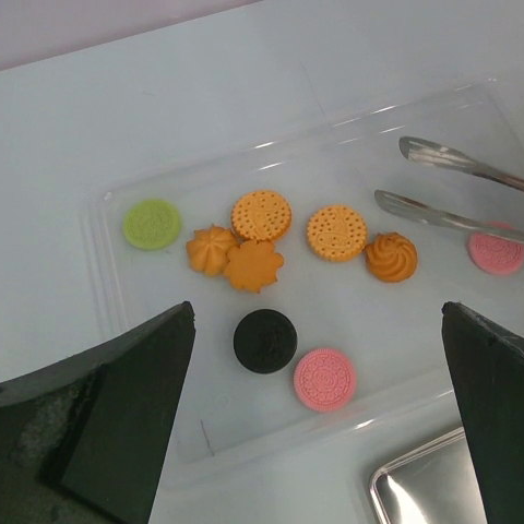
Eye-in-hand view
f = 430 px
Which side of the ridged orange swirl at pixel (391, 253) is the inner side, facing the black cookie at pixel (265, 338), in the image, right or left? -> left
If detections are sorted by top-left-origin y in descending order, which comes first, the pink cookie at pixel (325, 376) or the ridged orange swirl? -> the pink cookie
So that the arms' paths don't cross, which object should the right-hand arm in the image handle, the black cookie at pixel (265, 338) or the ridged orange swirl? -> the ridged orange swirl
If you spun the picture half a turn, which of the ridged orange swirl or the black cookie at pixel (265, 338) would sit lower in the frame? -> the ridged orange swirl
